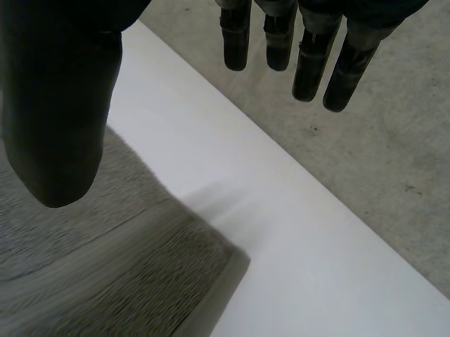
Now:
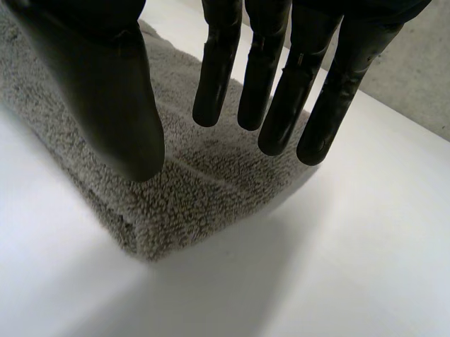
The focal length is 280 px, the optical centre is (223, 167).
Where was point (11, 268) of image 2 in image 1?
out of view
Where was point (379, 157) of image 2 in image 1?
[295, 250]
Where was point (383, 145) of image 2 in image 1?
[302, 234]
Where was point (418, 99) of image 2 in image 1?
[346, 180]
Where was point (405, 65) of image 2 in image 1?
[338, 144]
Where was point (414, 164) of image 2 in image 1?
[330, 260]
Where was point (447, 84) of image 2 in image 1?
[373, 172]
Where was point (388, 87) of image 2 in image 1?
[321, 162]
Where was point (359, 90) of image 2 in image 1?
[293, 158]
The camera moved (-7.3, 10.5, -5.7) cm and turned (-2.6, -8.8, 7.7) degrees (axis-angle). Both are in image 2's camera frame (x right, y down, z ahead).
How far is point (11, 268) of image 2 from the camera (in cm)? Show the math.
Same point in image 1: out of view, so can't triangulate
Depth ≈ 23.5 cm
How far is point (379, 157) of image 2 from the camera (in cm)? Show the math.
Same point in image 1: (295, 250)
Lens distortion: small
Corrected for the turn = (295, 250) rotated by (2.6, 8.8, -7.7) degrees = (352, 227)
Parallax in y = 227 - 157 = 70 px
Pixels from centre = 227 - 167 = 60 px
Depth = (focal length × move down - pixels from centre × move ahead) / parallax = (280 × 10.5 - 60 × (-5.7)) / 70 = (2940 - (-342)) / 70 = 3282 / 70 = 46.9 cm
